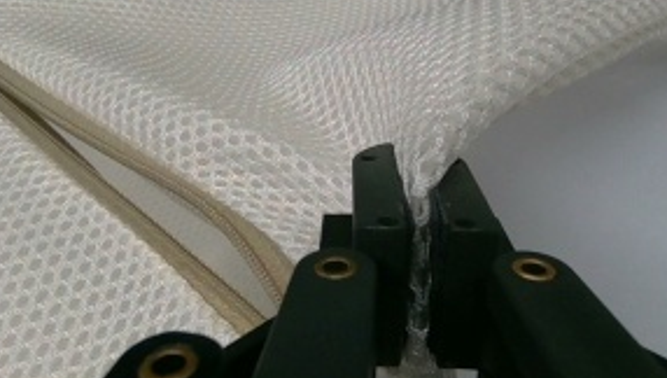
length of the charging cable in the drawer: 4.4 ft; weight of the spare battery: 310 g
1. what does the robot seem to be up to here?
it seems to be gripping a zippered mesh item, maybe to move it or to open or close it.
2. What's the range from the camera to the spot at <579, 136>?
202 millimetres
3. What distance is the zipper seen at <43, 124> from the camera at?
194 millimetres
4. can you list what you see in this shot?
white mesh fabric, a beige zipper, black gripper jaws with brass-coloured rings, and a plain pale surface.
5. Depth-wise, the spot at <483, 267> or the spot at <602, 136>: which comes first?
the spot at <483, 267>
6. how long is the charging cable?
4.4 ft
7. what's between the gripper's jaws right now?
a pinched bit of white mesh fabric.
